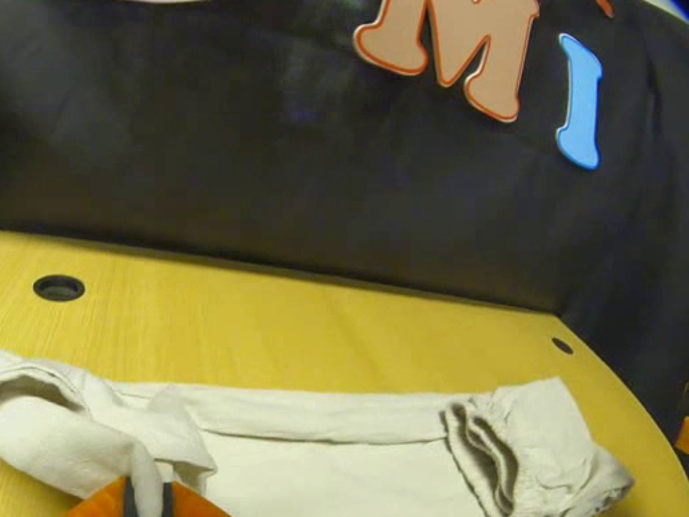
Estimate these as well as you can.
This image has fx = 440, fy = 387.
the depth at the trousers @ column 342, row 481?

270 millimeters.

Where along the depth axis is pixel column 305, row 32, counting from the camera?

415 millimeters.

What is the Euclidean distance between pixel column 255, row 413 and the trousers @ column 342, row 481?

90 millimeters.

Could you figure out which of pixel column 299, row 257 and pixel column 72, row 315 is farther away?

Pixel column 299, row 257.

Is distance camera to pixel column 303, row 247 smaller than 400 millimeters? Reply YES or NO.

NO.

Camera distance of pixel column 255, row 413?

301 millimeters.

